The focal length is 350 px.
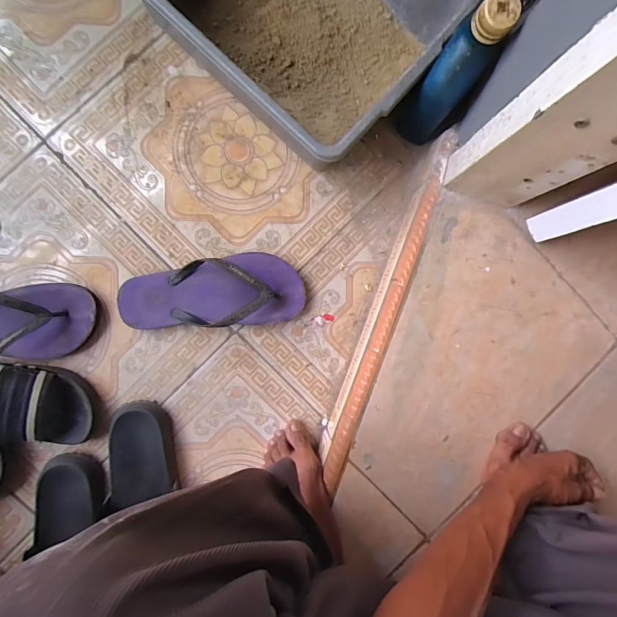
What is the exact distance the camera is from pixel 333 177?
21.73 inches

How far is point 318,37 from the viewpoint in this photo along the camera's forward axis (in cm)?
52.3

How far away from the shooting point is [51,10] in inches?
20.55

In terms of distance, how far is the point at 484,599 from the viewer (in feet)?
0.933

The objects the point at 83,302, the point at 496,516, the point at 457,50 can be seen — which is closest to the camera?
the point at 496,516

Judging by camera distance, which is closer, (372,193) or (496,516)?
(496,516)

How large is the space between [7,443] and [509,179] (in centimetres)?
77.2

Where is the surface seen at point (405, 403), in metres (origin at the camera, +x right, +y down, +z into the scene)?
(0.136, 0.133, 0.490)

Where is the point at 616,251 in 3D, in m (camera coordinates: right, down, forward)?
(0.454, -0.084, 0.514)

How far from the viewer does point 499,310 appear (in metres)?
0.499

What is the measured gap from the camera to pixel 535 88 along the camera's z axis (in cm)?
32.3

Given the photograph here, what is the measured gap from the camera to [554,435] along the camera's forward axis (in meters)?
0.506

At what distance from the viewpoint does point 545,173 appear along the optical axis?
39.3 centimetres

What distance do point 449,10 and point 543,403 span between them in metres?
0.564

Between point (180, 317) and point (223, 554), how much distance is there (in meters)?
0.400

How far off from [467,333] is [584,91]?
11.96 inches

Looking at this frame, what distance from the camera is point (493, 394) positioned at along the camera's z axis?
0.497 meters

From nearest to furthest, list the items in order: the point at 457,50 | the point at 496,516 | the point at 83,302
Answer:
the point at 496,516, the point at 457,50, the point at 83,302

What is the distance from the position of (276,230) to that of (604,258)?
0.487 meters

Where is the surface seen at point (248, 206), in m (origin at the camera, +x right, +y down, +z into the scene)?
(-0.092, -0.158, 0.540)

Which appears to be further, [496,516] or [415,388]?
[415,388]

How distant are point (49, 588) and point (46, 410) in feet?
1.578
